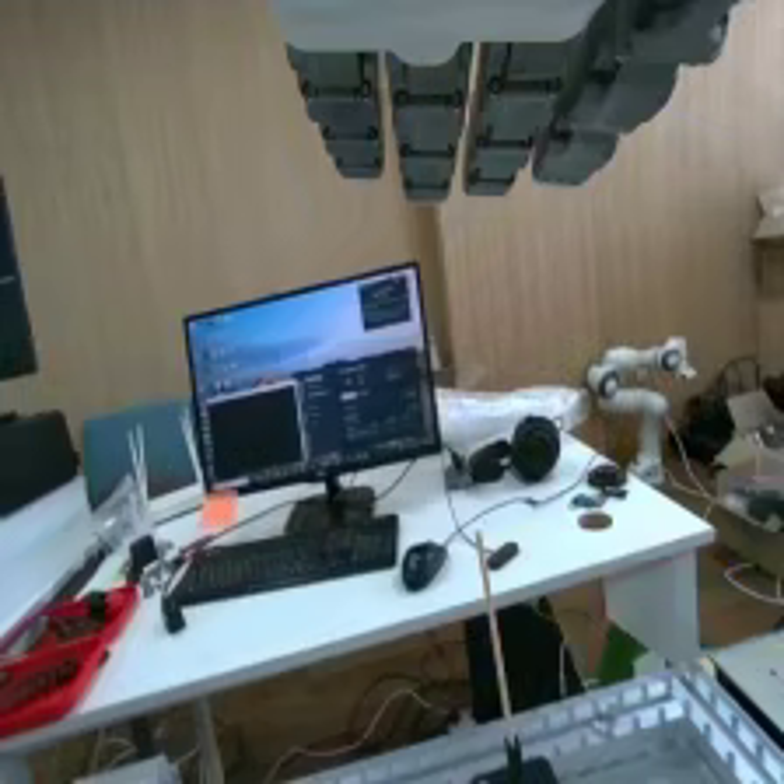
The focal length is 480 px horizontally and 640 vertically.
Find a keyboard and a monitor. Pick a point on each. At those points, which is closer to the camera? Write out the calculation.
Keyboard: at (295, 558), depth ≈ 92.6 cm
Monitor: at (323, 383), depth ≈ 105.9 cm
Depths: 92.6 < 105.9
Closer: keyboard
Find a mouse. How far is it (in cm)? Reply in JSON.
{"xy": [421, 561], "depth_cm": 79.7}
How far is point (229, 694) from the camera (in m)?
1.798
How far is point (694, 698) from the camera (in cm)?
43.3
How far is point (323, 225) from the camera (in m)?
2.714
